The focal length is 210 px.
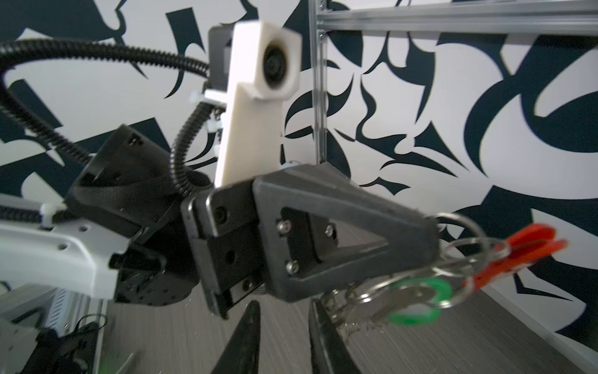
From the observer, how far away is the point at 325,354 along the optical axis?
0.197ft

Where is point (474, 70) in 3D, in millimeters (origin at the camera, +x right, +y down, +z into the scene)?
(302, -178, 334)

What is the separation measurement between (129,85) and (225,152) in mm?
493

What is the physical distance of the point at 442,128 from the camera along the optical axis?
40.9cm

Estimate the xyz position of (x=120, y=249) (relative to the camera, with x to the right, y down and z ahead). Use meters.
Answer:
(-0.135, 0.045, 0.171)

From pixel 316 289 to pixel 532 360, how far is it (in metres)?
0.484

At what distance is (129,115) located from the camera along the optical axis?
481 millimetres

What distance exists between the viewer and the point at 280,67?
0.368 feet

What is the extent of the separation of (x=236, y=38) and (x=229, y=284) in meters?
0.114

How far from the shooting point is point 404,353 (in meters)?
0.356

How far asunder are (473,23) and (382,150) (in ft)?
0.974

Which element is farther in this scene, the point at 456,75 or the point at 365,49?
the point at 365,49

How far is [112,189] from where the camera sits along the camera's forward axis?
0.437 feet

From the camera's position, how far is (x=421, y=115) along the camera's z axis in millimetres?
437

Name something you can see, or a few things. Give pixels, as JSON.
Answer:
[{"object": "key", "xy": [407, 298]}, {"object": "keyring", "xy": [524, 249]}]

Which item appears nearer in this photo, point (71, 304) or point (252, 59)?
point (252, 59)

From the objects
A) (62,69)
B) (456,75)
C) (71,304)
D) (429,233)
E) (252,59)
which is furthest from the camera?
(71,304)

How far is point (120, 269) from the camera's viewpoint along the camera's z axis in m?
0.173
